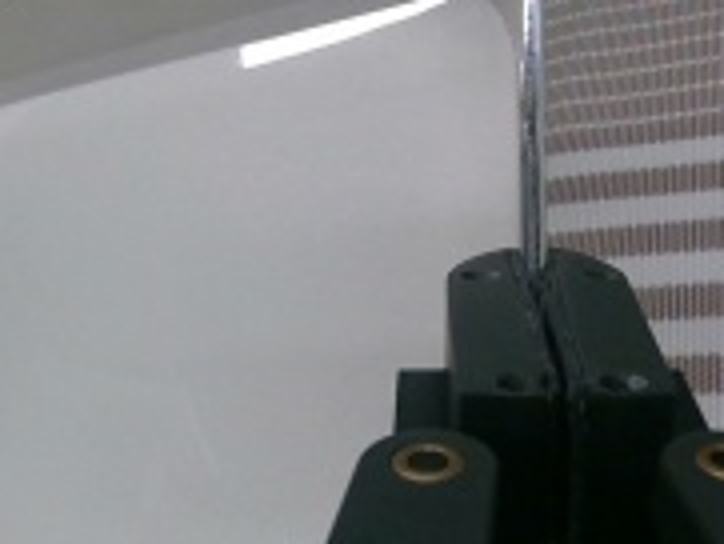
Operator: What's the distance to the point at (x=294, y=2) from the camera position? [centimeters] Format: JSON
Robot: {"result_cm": 16.3}
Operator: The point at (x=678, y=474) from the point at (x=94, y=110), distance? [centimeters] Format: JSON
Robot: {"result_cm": 14.6}
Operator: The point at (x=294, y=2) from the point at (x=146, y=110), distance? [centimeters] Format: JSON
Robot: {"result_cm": 3.6}
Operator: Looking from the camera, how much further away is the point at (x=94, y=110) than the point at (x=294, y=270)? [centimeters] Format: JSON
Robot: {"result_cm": 4.7}
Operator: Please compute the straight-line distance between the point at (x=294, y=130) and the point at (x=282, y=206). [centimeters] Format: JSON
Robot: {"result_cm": 1.6}
